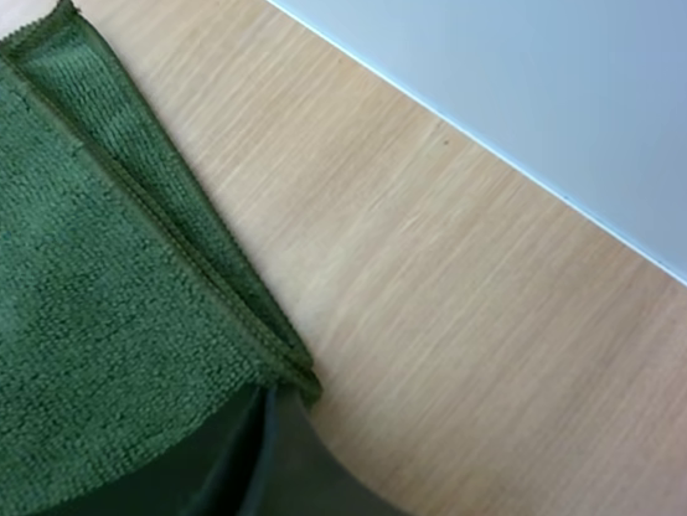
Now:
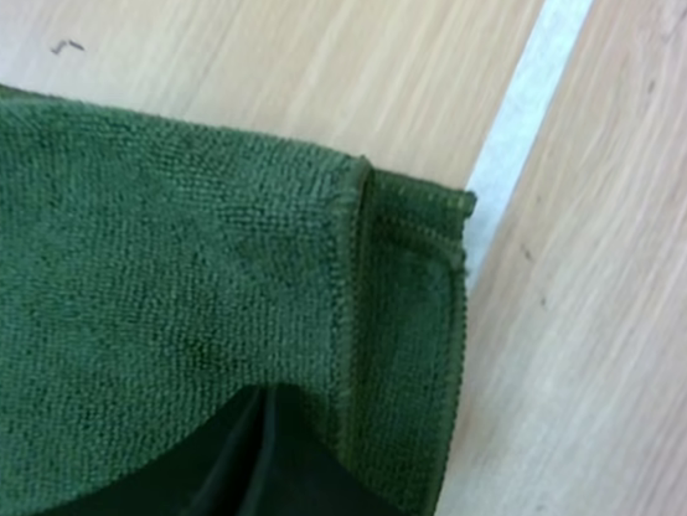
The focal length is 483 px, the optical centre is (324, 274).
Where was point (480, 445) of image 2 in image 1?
out of view
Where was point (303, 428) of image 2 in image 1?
on the gripper
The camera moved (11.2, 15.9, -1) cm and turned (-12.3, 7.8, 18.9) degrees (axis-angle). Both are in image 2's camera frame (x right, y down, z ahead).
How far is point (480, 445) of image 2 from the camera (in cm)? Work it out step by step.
Same point in image 1: out of view, so can't triangulate
Depth by eye ≈ 12.6 cm
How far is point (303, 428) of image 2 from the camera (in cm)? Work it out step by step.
Same point in image 1: it moves with the camera, so can't triangulate
Depth by eye ≈ 9.2 cm
